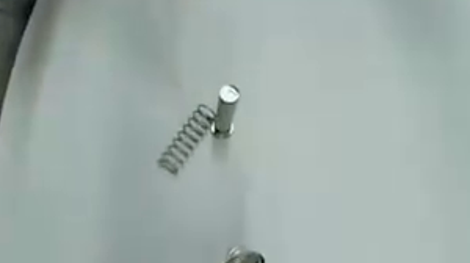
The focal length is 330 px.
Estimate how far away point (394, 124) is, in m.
0.256
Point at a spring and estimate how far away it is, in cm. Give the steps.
Pixel: (193, 130)
Edges: (164, 169), (211, 108)
Span in pixels = √((211 - 164)² + (169 - 108)²) = 77 px
Actual span ≈ 5.5 cm
Distance from the camera = focal length × actual span / span in pixels = 330 × 5.5 / 77 = 23.6 cm
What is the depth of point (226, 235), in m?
0.214
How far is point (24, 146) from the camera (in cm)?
21.9
